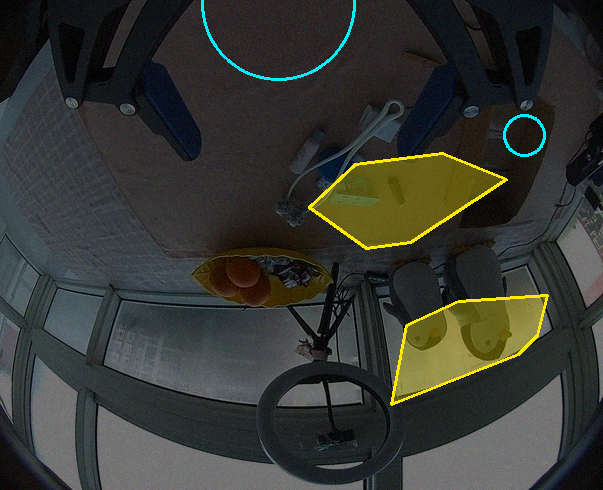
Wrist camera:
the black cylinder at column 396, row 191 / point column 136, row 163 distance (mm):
440
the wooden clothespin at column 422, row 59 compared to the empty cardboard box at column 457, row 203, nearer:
wooden clothespin
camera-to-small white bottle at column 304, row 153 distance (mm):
304
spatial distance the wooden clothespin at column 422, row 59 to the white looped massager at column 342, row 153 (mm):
174
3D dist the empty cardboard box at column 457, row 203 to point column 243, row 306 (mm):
589
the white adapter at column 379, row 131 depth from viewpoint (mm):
274
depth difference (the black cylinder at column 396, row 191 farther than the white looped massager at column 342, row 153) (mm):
57
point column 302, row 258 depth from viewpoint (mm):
422
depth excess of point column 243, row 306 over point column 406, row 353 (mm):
152
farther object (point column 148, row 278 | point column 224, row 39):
point column 148, row 278
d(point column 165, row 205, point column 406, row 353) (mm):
638
